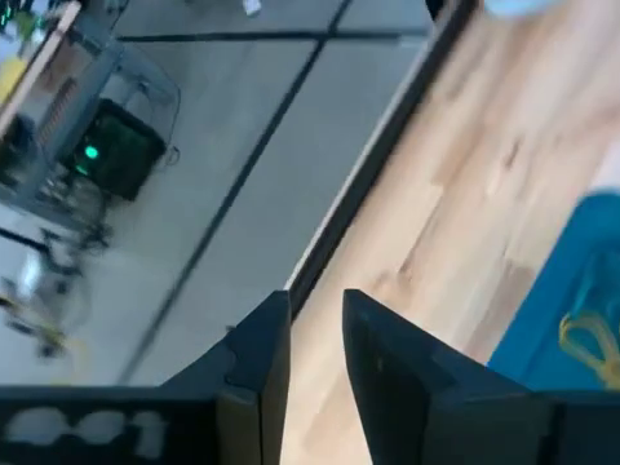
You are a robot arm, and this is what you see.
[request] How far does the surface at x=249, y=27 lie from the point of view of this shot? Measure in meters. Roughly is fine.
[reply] 2.81 meters
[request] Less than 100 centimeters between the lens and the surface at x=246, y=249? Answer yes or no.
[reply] No
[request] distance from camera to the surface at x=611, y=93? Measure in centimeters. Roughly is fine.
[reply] 45 centimeters
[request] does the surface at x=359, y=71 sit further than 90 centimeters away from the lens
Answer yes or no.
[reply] Yes
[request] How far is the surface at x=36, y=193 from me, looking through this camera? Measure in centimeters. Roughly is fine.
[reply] 255 centimeters
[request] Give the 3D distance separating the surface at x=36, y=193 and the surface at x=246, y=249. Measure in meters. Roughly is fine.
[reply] 1.60 meters
